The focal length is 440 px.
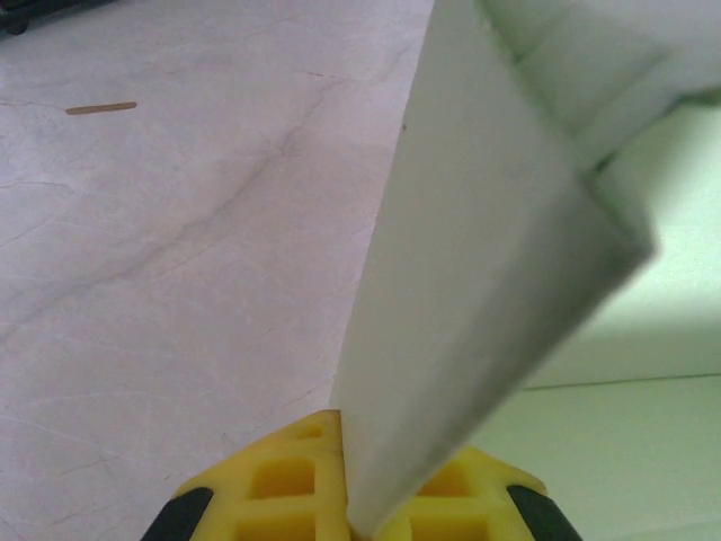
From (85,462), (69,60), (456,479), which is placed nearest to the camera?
(456,479)

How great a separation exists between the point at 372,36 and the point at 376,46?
1.0cm

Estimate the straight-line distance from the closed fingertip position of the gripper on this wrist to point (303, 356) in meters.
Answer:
0.115

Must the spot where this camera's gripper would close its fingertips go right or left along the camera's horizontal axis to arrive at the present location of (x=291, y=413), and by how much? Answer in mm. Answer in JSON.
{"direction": "left", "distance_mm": 28}

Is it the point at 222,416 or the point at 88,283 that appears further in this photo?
the point at 88,283

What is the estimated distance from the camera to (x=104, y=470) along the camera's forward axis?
180 millimetres

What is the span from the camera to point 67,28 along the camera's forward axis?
0.956 feet

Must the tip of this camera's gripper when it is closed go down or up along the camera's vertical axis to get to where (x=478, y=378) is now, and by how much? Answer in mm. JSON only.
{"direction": "up", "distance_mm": 24}

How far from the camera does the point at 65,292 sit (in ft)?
0.697

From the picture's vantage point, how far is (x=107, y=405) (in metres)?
0.191

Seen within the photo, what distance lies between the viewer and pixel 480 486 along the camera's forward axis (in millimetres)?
63

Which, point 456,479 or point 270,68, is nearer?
point 456,479

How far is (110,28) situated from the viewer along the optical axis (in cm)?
29.4

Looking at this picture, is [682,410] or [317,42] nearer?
[682,410]

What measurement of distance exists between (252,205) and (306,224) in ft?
0.104

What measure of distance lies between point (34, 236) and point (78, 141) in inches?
2.49

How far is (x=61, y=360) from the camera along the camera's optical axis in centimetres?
19.8

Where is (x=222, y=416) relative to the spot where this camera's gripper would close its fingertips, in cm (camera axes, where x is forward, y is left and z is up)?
(9.9, 5.8, -2.8)

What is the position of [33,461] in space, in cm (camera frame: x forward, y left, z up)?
(18.0, 13.2, -7.8)

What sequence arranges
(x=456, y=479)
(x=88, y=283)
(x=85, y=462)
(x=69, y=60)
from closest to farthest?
(x=456, y=479), (x=85, y=462), (x=88, y=283), (x=69, y=60)

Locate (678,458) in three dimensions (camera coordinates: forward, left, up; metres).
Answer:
(0.173, -0.129, -0.074)

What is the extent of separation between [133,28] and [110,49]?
2.3 centimetres

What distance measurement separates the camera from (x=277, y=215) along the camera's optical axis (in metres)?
0.238

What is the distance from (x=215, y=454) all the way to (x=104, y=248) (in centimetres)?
11.9

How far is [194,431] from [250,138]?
0.536 feet

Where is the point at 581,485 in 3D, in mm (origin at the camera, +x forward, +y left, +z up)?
(165, -86, -80)

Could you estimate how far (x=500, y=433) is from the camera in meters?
0.169
